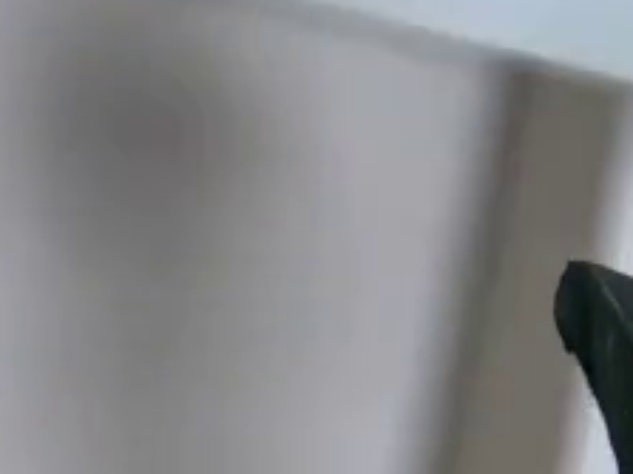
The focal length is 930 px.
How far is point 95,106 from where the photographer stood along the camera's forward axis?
0.502 metres

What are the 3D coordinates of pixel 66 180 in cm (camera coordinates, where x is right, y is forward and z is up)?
(-13.4, 48.4, 3.1)

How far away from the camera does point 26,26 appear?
50.5cm

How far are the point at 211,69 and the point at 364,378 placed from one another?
0.190 m

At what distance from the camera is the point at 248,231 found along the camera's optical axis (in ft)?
1.636

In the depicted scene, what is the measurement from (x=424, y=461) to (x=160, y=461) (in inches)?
5.27

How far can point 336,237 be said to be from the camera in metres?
0.508

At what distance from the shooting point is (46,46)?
505 millimetres

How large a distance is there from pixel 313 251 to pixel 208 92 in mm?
107

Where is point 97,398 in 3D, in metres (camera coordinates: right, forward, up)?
(-0.110, 0.453, -0.081)

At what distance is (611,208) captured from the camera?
0.393 meters

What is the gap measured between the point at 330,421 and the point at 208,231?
0.118 meters

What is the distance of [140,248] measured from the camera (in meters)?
0.483

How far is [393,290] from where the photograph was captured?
505 mm

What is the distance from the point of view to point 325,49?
536 millimetres

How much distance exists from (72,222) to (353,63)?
0.594 feet

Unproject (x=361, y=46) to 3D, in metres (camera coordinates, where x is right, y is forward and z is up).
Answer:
(0.022, 0.537, 0.105)

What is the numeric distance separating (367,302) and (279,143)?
0.099 metres
